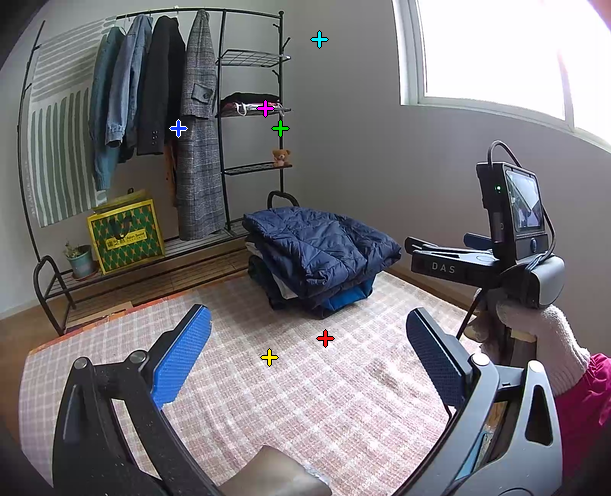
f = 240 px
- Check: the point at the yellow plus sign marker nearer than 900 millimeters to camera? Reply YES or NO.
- YES
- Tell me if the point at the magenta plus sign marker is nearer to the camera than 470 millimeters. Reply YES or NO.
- NO
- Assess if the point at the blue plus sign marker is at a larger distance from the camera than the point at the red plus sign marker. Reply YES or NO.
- YES
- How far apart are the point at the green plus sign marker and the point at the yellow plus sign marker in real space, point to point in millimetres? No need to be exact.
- 1214 millimeters
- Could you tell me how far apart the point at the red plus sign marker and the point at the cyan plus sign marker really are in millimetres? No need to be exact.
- 1816 millimeters
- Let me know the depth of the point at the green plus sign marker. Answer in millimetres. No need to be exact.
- 1241 millimeters
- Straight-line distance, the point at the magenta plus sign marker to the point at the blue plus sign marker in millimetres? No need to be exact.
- 452 millimeters
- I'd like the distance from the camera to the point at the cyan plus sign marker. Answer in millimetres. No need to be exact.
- 1218 millimeters
